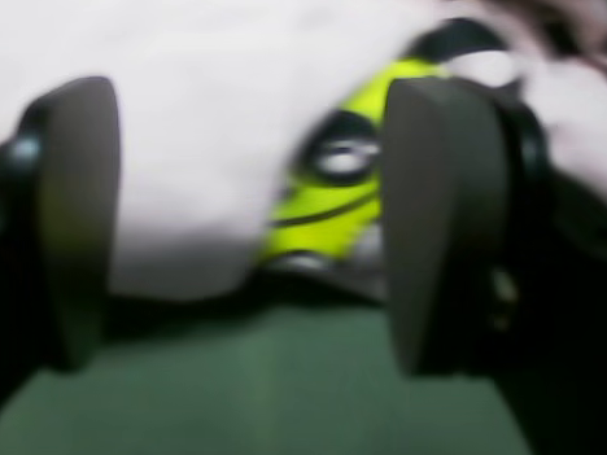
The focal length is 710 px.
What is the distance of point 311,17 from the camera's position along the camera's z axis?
0.204m

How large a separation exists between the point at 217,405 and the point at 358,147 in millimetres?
78

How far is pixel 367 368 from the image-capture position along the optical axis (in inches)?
7.87

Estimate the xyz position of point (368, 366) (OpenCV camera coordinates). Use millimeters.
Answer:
(18, 38, 200)

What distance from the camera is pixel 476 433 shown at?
0.203 meters

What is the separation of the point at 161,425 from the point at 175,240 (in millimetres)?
47

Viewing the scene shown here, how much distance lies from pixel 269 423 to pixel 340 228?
0.054 metres

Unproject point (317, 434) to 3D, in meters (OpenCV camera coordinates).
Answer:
(0.003, 0.054, 0.192)

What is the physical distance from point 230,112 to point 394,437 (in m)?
0.098

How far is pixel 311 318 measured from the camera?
0.199 m

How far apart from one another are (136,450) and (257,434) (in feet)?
0.101

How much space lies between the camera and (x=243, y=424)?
18.7 cm

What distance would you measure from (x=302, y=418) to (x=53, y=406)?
2.51 inches

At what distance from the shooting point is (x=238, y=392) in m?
0.189

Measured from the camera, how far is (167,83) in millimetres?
187

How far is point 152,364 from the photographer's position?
0.185m

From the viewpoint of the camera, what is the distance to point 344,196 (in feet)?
0.626

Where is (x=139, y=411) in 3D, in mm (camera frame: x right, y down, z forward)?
(-42, 46, 181)
